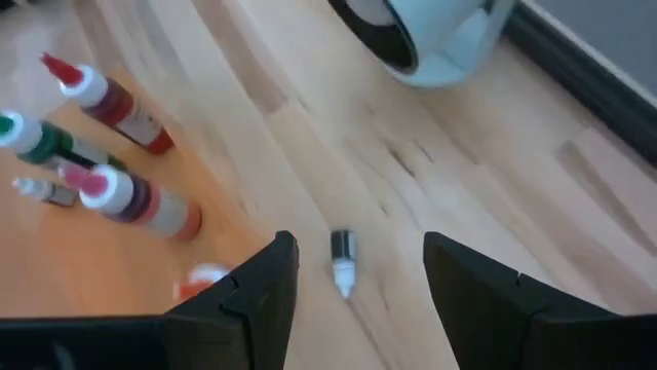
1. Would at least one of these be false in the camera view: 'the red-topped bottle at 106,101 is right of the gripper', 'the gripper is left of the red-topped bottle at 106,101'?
yes
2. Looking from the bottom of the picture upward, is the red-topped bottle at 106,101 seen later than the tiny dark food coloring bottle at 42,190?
yes
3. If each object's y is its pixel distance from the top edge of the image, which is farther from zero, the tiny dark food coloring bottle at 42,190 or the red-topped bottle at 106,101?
the tiny dark food coloring bottle
